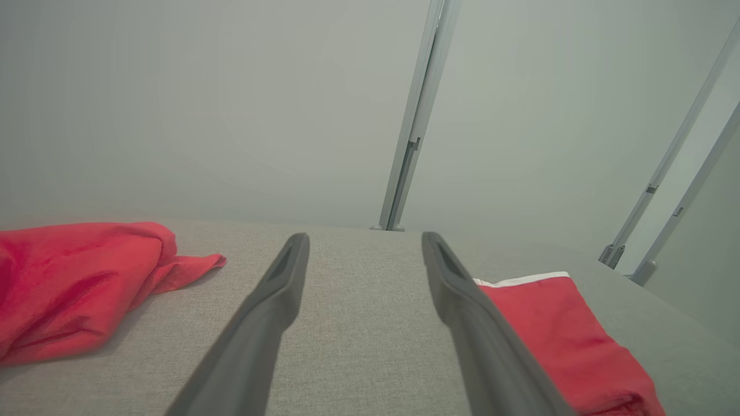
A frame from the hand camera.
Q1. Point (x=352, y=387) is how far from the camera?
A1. 21.9 centimetres from the camera.

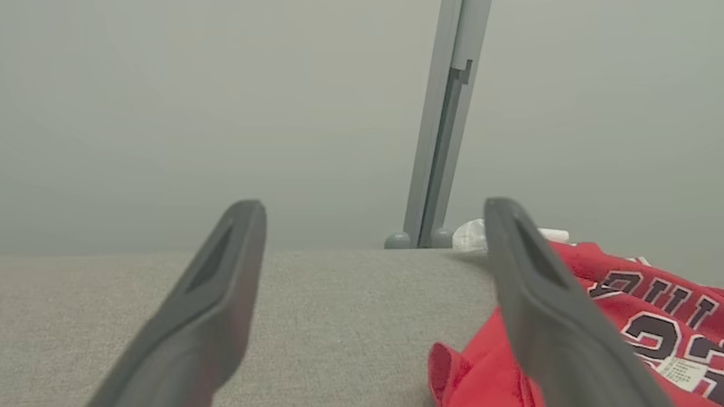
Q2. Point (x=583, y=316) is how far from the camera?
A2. 7.8 centimetres from the camera.

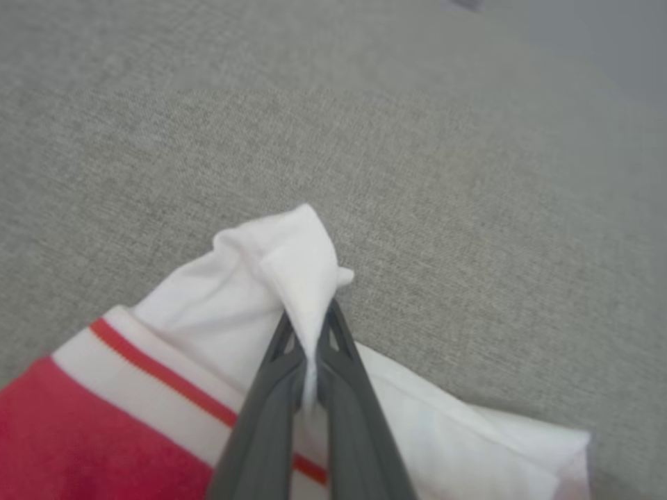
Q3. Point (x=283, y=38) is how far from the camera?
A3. 13.3 centimetres from the camera.

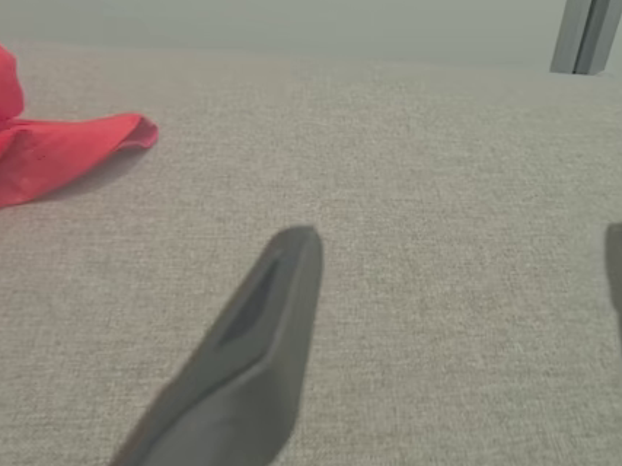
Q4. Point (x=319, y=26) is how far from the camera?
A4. 70.7 centimetres from the camera.

